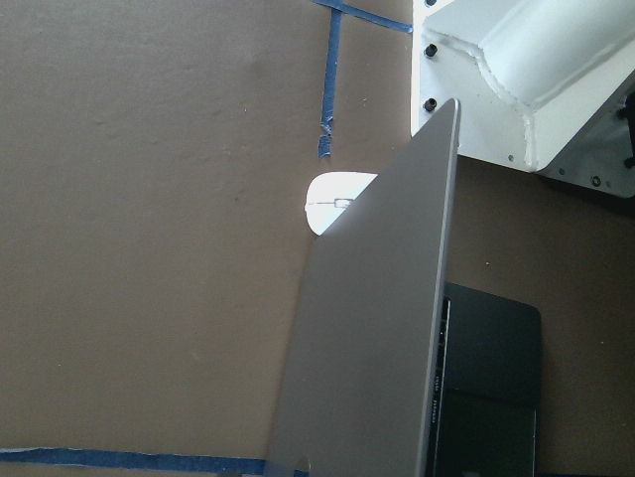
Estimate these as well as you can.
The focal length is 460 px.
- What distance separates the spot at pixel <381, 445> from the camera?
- 0.157 metres
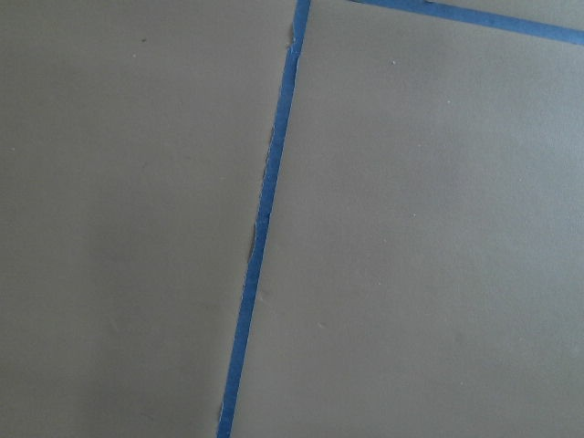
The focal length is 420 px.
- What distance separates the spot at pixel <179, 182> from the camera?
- 0.311 metres
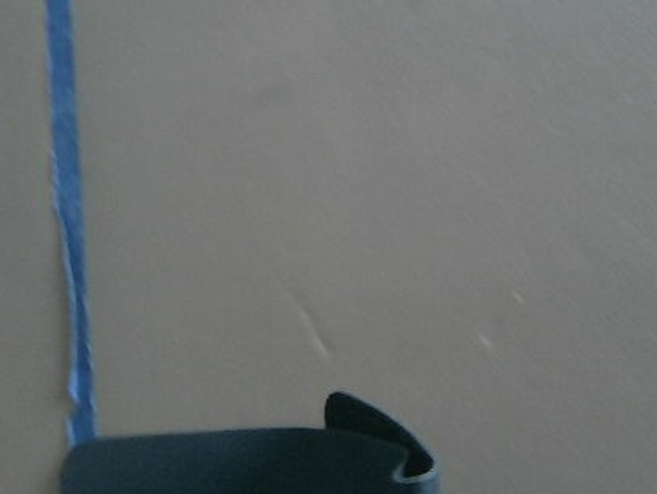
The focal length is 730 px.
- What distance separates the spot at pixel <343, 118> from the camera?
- 0.208 metres
